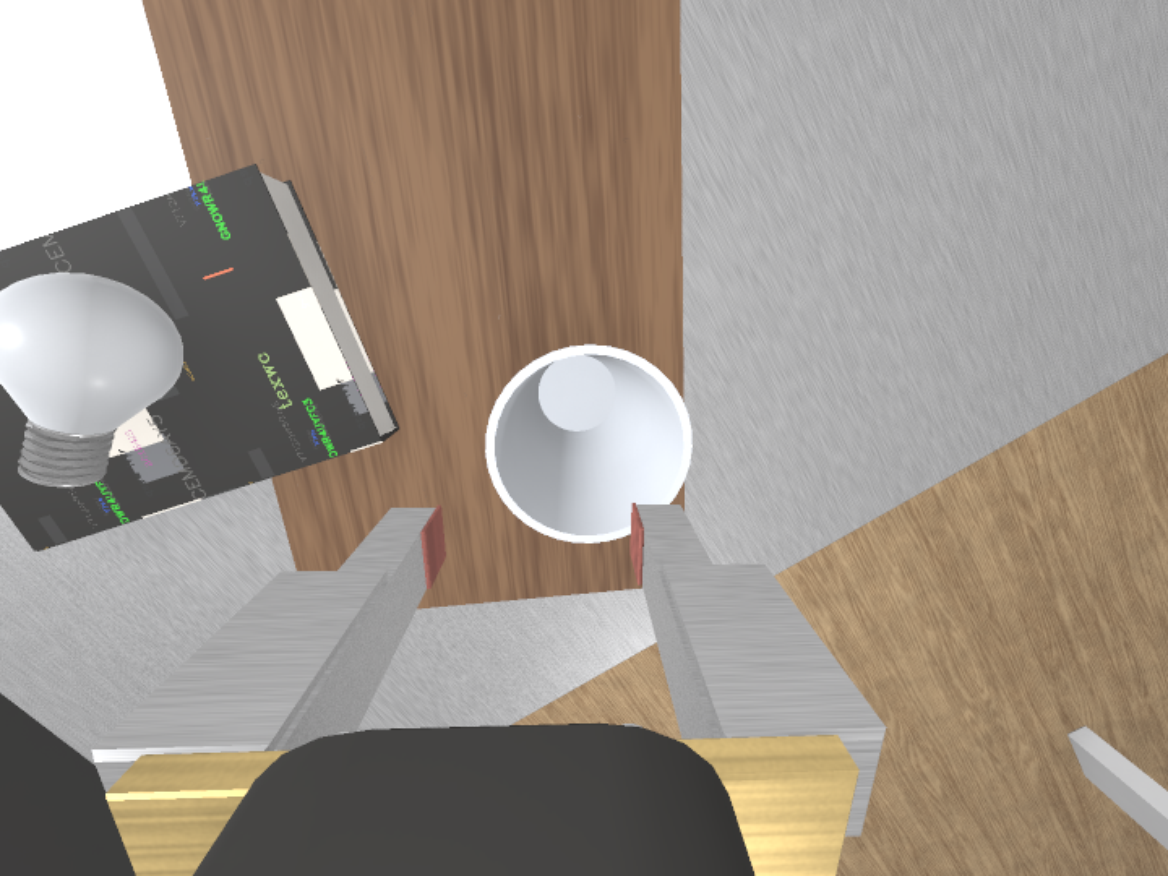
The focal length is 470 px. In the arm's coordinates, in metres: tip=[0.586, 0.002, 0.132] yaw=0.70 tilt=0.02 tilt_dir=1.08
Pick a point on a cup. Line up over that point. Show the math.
Cup: pixel (588, 442)
Going straight down, the gripper lands at: (543, 463)
Error right in the picture ≈ 0.022 m
Error up in the picture ≈ -0.002 m
Picture right, in the arm's axes = (cos(yaw), sin(yaw)) = (cos(0.70), sin(0.70)) = (0.765, 0.644)
Picture up, in the arm's axes = (-sin(yaw), cos(yaw)) = (-0.644, 0.765)
Move = error right × picture right + error up × picture up = 0.022 × (0.765, 0.644) + (-0.002) × (-0.644, 0.765) = (0.018, 0.013) m
New position = tip + move = (0.586, 0.002) + (0.018, 0.013) = (0.604, 0.015) m
Distance to move = √(0.018² + 0.013²) = 0.022 m
Already lined up (within 0.02 m)? 0.022 ≥ 0.02, so no
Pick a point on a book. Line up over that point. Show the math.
Book: pixel (242, 356)
Going straight down, the gripper lands at: (543, 463)
Error right in the picture ≈ -0.141 m
Error up in the picture ≈ 0.044 m
Picture right, in the arm's axes = (cos(yaw), sin(yaw)) = (cos(0.70), sin(0.70)) = (0.765, 0.644)
Picture up, in the arm's axes = (-sin(yaw), cos(yaw)) = (-0.644, 0.765)
Move = error right × picture right + error up × picture up = -0.141 × (0.765, 0.644) + 0.044 × (-0.644, 0.765) = (-0.136, -0.057) m
New position = tip + move = (0.586, 0.002) + (-0.136, -0.057) = (0.450, -0.055) m
Distance to move = √((-0.136)² + (-0.057)²) = 0.147 m
Already lined up (within 0.02 m)? 0.147 ≥ 0.02, so no
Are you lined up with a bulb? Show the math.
Bulb: pixel (81, 369)
Going straight down, the gripper lands at: (543, 463)
Error right in the picture ≈ -0.164 m
Error up in the picture ≈ 0.044 m
Picture right, in the arm's axes = (cos(yaw), sin(yaw)) = (cos(0.70), sin(0.70)) = (0.765, 0.644)
Picture up, in the arm's axes = (-sin(yaw), cos(yaw)) = (-0.644, 0.765)
Move = error right × picture right + error up × picture up = -0.164 × (0.765, 0.644) + 0.044 × (-0.644, 0.765) = (-0.154, -0.072) m
New position = tip + move = (0.586, 0.002) + (-0.154, -0.072) = (0.432, -0.070) m
Distance to move = √((-0.154)² + (-0.072)²) = 0.170 m
Lined up (within 0.02 m)? 0.170 ≥ 0.02, so no
